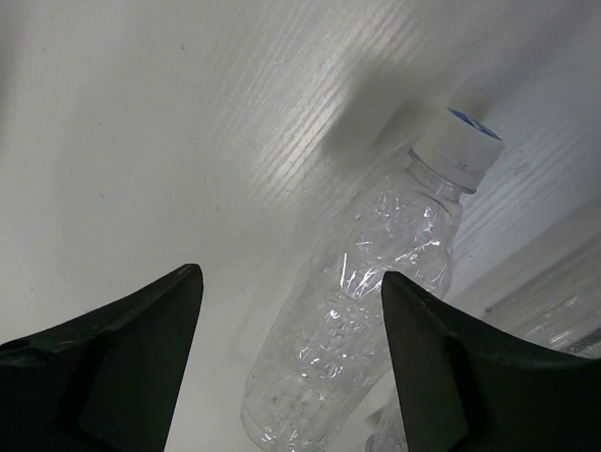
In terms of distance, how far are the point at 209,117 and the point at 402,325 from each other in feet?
0.516

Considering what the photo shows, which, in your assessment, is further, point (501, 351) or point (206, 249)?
point (206, 249)

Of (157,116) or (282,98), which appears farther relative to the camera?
(157,116)

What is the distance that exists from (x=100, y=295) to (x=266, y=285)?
150 mm

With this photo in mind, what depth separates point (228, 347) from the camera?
298 millimetres

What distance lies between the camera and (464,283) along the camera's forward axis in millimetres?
216

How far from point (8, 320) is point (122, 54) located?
11.74 inches

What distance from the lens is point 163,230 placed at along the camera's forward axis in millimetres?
266

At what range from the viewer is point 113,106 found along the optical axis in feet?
0.773

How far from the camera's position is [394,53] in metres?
0.178

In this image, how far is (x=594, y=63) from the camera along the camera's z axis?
157mm

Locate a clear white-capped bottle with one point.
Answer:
[362,319]

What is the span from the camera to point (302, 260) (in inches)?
9.55

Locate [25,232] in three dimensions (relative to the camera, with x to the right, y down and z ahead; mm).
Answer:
(-213, 5, 310)

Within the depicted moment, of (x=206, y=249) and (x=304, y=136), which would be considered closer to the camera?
(x=304, y=136)

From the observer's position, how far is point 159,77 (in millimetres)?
218

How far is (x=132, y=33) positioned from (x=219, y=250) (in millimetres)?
132

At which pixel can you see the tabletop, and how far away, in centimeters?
(133,135), 24.0 centimeters

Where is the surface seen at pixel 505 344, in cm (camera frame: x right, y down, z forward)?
(4.0, 2.3, 7.7)
